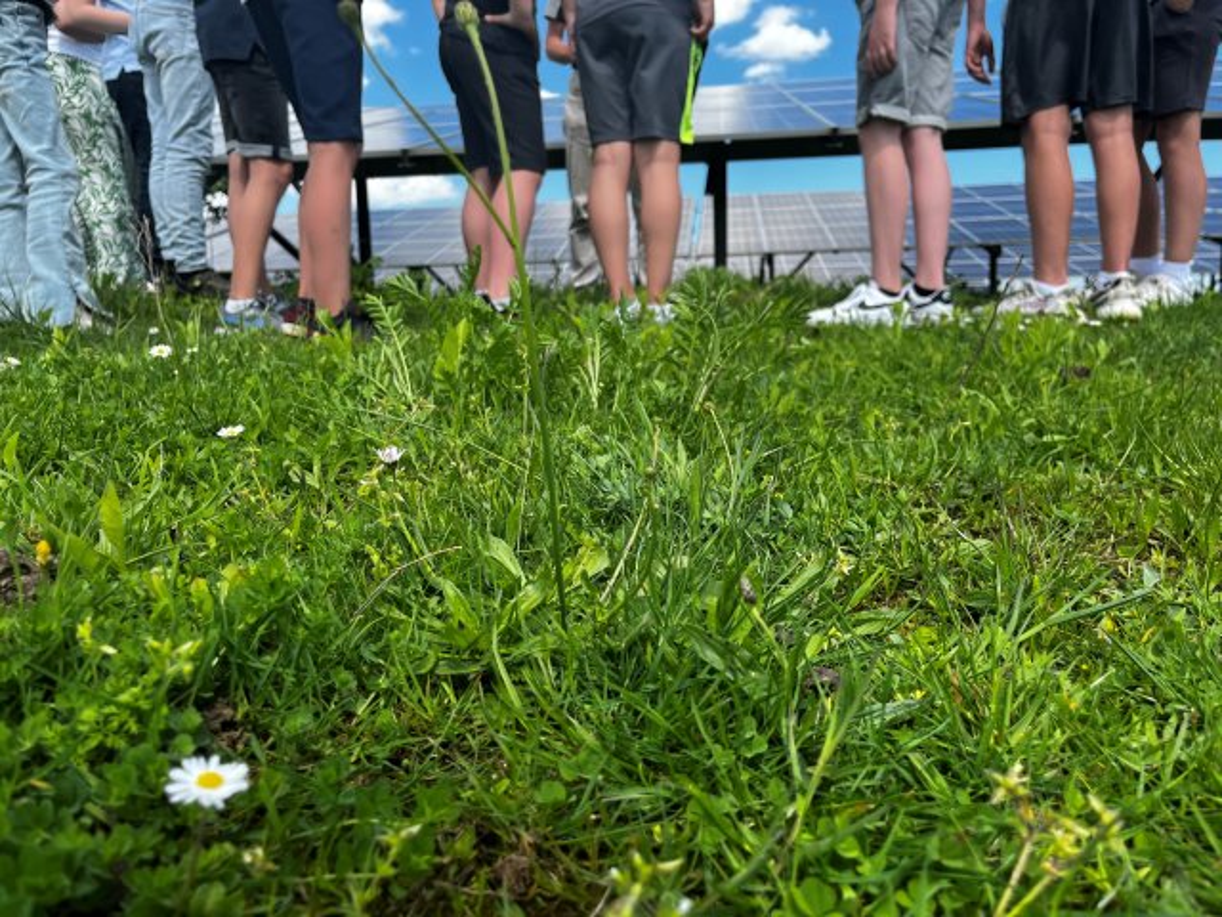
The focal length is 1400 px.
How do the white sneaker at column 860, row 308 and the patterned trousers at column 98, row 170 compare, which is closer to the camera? white sneaker
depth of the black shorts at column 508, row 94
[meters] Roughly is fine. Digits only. 3.7
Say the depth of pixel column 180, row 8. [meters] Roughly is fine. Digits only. 4.4
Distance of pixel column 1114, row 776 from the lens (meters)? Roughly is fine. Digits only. 1.9
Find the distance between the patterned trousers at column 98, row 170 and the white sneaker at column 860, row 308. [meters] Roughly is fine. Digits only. 2.7
